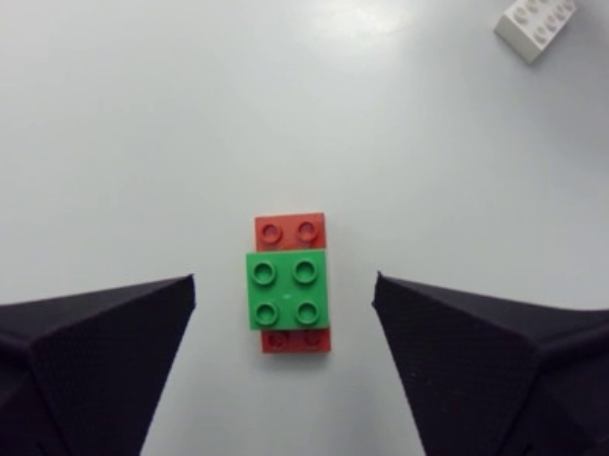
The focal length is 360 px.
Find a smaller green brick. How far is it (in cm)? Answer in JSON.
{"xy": [286, 274], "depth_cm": 13.9}
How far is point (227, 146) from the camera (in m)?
0.187
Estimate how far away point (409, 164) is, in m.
0.171
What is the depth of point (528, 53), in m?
0.161
